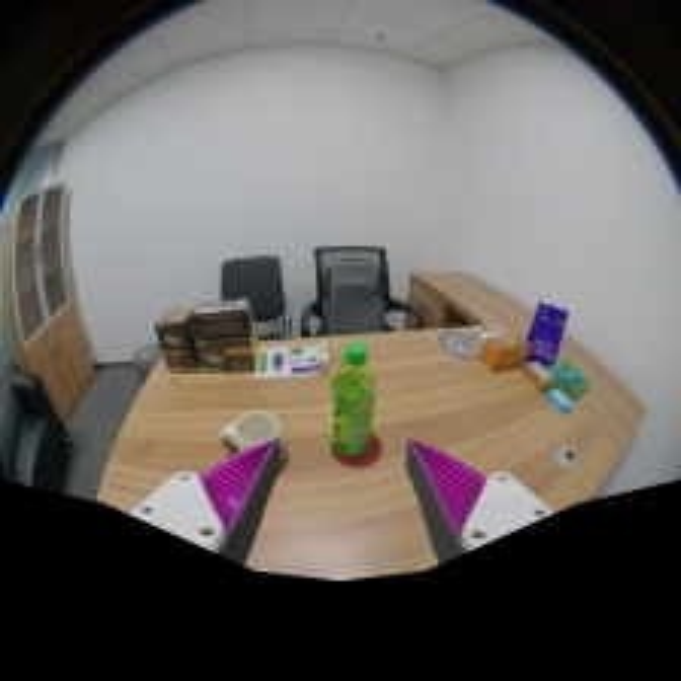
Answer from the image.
<question>Facing the same way as the lens, would the purple box at 545,332 be off to your left or right? Answer in JSON.</question>
<answer>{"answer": "right"}</answer>
<question>Which side edge, left or right, would the purple box at 545,332 leave the frame through if it took the shortest horizontal path out? Answer in JSON.</question>
<answer>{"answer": "right"}</answer>
